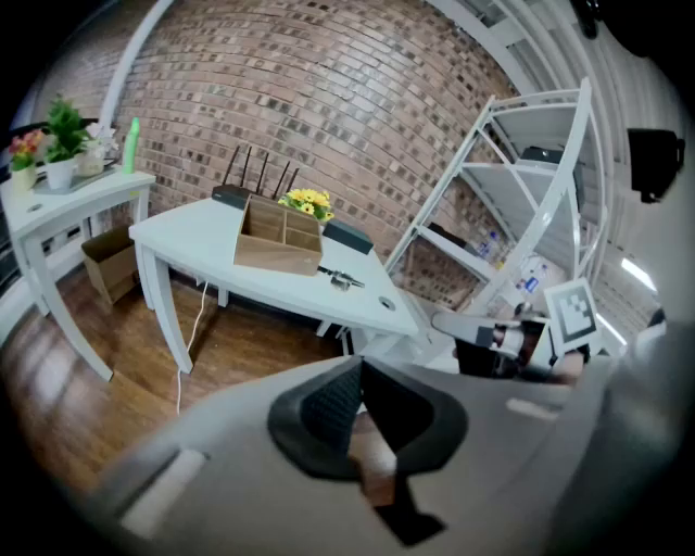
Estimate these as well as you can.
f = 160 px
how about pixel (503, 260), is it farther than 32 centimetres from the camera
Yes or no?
yes
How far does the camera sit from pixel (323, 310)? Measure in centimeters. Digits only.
35.9
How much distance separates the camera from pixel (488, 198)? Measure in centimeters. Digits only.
78.4
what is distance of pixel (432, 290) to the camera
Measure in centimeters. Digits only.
119.5
